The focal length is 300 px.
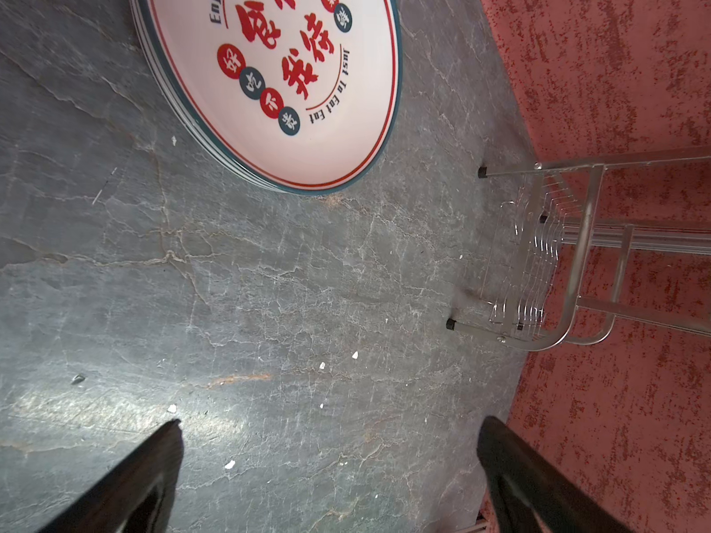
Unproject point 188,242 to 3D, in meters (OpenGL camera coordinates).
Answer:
(-0.122, 0.016, -0.208)

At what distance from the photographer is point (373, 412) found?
1.276ft

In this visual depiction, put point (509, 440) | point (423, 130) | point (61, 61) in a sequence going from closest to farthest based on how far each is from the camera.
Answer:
point (509, 440) → point (61, 61) → point (423, 130)

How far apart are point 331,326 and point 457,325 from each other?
248 mm

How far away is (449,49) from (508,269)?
1.319 feet

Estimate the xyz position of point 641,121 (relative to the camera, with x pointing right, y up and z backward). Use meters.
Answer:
(0.463, 0.222, -0.528)

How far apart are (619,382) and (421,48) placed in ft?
2.614

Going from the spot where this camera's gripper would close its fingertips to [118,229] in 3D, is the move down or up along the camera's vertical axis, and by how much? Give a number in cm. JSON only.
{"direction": "up", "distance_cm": 7.2}

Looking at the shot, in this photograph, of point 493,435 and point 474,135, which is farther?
point 474,135

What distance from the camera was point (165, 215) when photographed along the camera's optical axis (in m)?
0.196

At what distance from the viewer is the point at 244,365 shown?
0.253 meters

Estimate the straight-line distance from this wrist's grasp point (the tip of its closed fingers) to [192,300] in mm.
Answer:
169

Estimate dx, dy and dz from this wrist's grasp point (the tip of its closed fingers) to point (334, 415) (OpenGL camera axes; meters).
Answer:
(-0.017, -0.108, -0.245)

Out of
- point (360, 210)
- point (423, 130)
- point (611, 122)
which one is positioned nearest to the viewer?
point (360, 210)

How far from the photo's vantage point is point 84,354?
6.90 inches

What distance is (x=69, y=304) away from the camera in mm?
167

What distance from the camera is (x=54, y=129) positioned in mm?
152

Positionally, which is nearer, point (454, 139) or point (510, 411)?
point (454, 139)

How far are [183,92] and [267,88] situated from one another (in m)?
0.064

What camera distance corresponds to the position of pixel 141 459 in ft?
0.238

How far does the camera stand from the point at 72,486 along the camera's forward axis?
0.590 ft

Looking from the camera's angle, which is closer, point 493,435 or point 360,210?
point 493,435

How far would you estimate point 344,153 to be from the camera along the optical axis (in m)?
0.243

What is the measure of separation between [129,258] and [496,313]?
61.3cm

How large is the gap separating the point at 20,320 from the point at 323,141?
0.219 m

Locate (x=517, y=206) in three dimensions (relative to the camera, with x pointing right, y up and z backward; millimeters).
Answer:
(313, 111, -614)

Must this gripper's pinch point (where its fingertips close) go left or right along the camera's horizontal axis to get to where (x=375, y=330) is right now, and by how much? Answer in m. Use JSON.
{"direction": "right", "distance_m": 0.031}
